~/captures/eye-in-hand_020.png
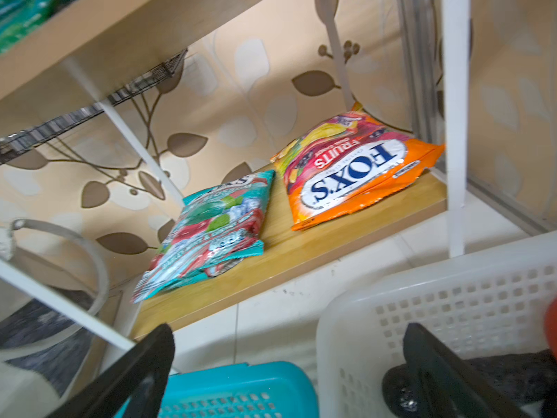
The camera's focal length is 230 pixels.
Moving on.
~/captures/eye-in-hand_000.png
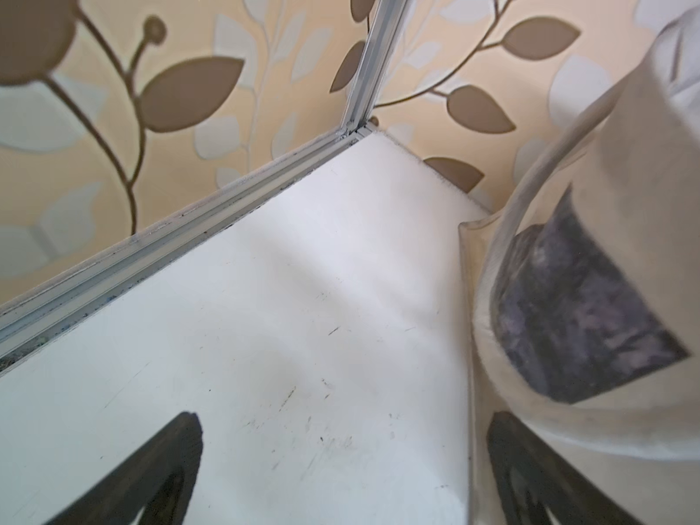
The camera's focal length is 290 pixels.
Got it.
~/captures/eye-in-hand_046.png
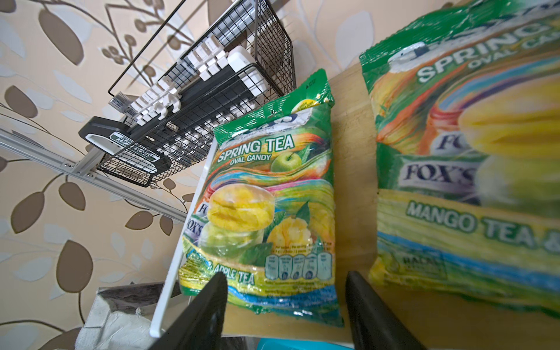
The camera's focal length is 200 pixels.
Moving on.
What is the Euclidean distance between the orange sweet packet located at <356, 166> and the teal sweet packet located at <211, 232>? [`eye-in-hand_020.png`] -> Roughly 13.9cm
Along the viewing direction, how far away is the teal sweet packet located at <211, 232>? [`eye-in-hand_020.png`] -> Roughly 21.5cm
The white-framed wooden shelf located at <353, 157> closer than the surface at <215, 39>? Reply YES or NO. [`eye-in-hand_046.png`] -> YES
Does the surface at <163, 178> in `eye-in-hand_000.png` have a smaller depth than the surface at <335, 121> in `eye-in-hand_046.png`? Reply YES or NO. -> NO
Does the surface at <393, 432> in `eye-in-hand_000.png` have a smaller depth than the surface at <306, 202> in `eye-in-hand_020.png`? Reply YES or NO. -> NO
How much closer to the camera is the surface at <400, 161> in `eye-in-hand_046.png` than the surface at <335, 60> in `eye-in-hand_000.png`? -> 32.5cm
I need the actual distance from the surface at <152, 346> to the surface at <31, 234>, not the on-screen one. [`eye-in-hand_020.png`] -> Roughly 75.2cm
